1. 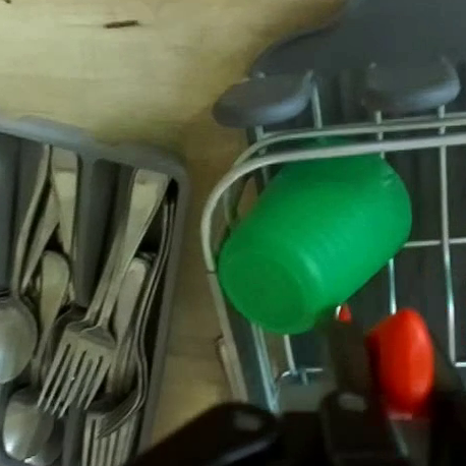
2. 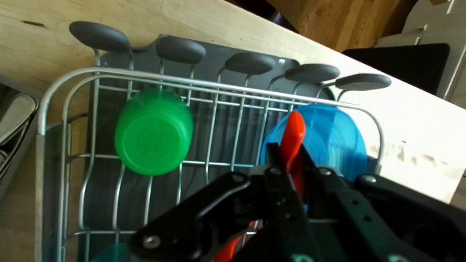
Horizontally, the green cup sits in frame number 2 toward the left.
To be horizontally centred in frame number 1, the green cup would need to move left.
